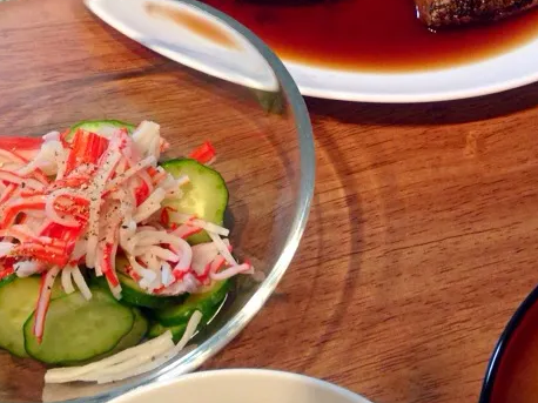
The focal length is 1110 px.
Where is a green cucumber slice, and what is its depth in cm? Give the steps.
Position in the image: (79, 328)
Edges: (25, 349), (133, 309)
Span in the image = sqrt((133 - 25)^2 + (349 - 309)^2) = 115 px
True span ≈ 3.2 cm
Depth = focal length * true span / span in the image = 1110 * 3.2 / 115 = 30.9 cm
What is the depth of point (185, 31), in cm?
36.4
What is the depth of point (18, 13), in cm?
35.3
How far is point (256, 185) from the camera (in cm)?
34.6
